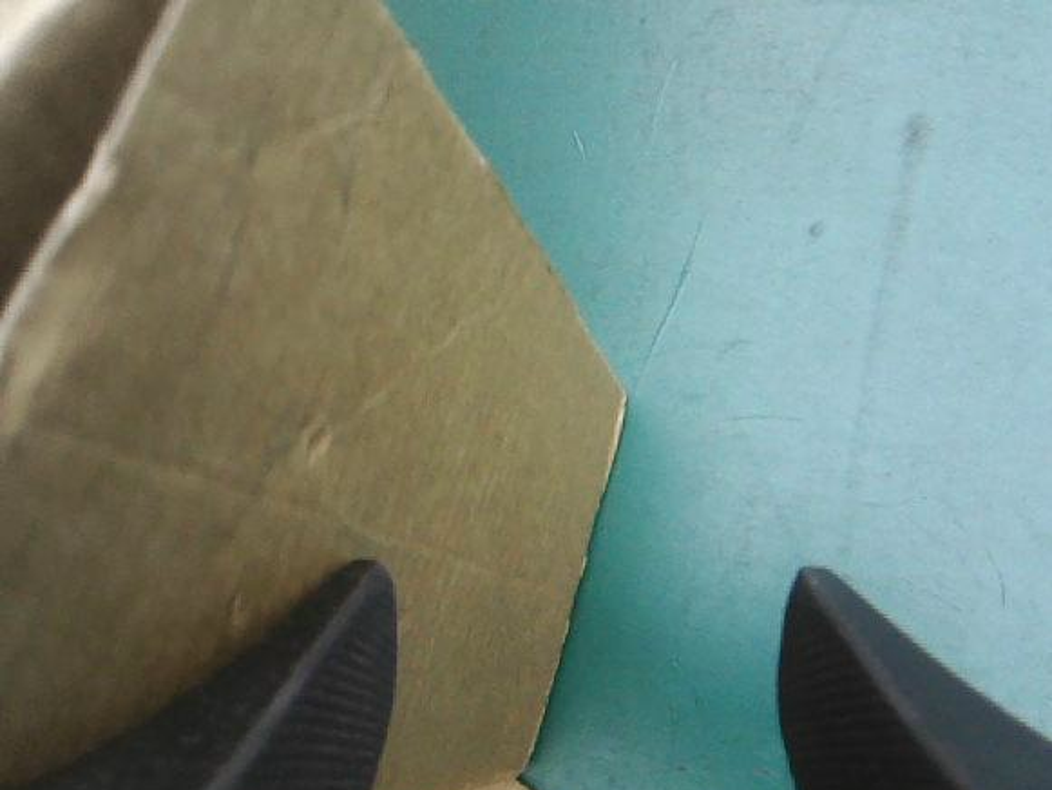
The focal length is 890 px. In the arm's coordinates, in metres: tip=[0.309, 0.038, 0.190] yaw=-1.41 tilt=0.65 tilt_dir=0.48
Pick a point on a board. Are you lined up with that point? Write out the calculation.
Board: pixel (306, 365)
Going straight down, the gripper lands at: (679, 627)
Gap right in the image ≈ -0.025 m
Gap up in the image ≈ 0.027 m
Image right, in the arm's axes = (cos(yaw), sin(yaw)) = (cos(-1.41), sin(-1.41)) = (0.160, -0.987)
Image up, in the arm's axes = (-sin(yaw), cos(yaw)) = (0.987, 0.160)
Move = gap right * image right + gap up * image up = -0.025 * (0.160, -0.987) + 0.027 * (0.987, 0.160) = (0.023, 0.029) m
New position = tip + move = (0.309, 0.038) + (0.023, 0.029) = (0.332, 0.067) m
Length of the move = sqrt(0.023^2 + 0.029^2) = 0.037 m
Lined up (within 0.02 m)? 0.037 >= 0.02, so no
